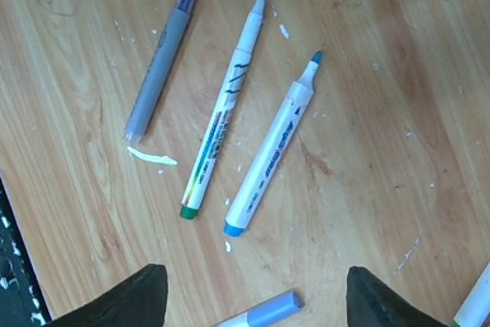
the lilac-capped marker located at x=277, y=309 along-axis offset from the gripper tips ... 2 inches
